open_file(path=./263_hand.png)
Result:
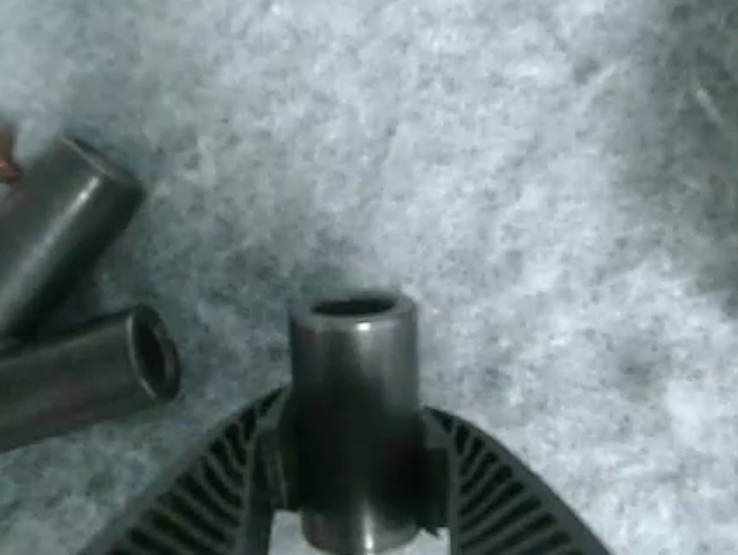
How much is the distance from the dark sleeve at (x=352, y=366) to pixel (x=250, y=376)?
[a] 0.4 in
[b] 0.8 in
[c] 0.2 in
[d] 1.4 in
[d] 1.4 in

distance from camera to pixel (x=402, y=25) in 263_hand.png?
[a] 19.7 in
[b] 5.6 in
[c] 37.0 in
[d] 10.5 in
[b] 5.6 in

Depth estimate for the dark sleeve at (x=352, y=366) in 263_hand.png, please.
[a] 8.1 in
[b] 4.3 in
[b] 4.3 in

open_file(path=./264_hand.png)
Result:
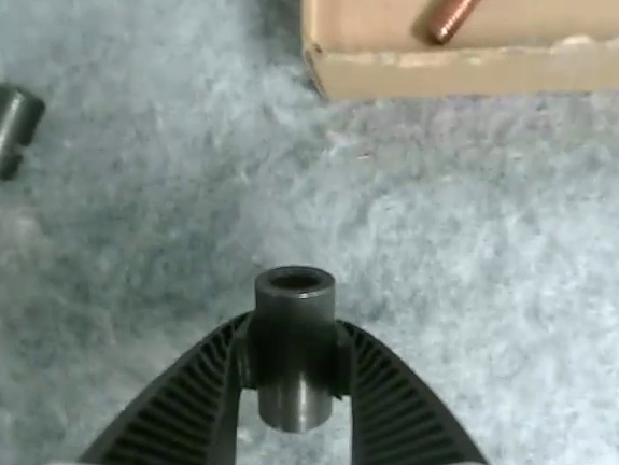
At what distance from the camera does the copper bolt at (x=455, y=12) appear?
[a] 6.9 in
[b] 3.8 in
[a] 6.9 in

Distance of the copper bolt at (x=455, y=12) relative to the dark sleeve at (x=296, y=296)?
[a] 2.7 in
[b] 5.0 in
[b] 5.0 in

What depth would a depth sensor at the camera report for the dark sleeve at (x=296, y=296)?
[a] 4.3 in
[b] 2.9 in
[a] 4.3 in

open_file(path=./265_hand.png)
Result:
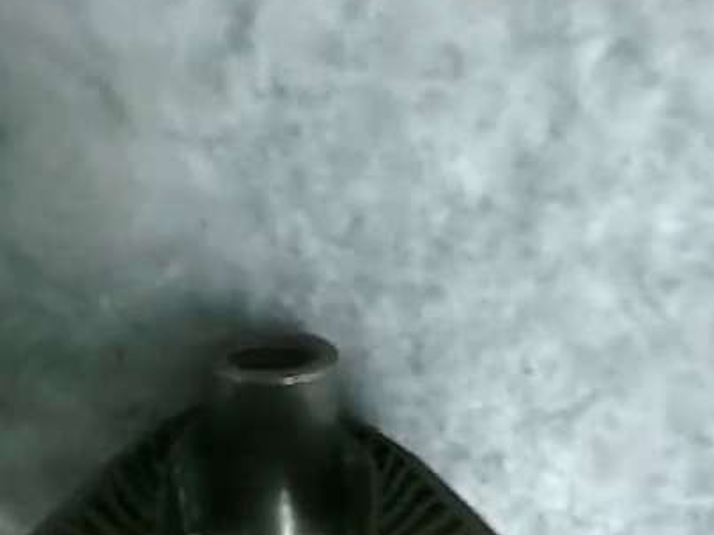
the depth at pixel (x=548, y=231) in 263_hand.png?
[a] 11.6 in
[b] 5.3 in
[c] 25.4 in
[b] 5.3 in

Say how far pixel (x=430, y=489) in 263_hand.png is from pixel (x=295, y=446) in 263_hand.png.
0.8 in.

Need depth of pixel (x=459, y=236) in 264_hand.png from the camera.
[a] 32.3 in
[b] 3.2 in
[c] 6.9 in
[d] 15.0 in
[c] 6.9 in

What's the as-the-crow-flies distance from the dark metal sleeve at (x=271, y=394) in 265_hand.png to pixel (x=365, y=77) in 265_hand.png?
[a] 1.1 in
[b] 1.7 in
[b] 1.7 in

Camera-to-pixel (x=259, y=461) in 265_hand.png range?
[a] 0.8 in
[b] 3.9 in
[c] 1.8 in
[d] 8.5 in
[b] 3.9 in

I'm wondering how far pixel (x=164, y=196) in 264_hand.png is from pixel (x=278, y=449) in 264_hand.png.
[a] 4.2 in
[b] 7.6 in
[a] 4.2 in

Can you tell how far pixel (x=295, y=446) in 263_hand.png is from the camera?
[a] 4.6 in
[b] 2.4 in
[a] 4.6 in

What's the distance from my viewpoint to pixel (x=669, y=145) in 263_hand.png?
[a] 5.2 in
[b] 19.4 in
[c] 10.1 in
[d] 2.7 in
[a] 5.2 in

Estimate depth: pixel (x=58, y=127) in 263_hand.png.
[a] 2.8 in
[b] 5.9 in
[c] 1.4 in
[b] 5.9 in

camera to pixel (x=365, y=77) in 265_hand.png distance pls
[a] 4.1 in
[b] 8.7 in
[a] 4.1 in

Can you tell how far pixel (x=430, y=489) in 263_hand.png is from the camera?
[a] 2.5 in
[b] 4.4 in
[b] 4.4 in

